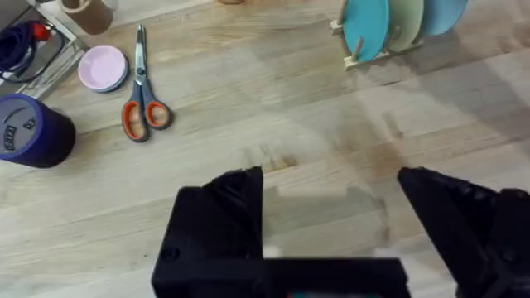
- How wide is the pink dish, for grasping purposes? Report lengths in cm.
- 8.0 centimetres.
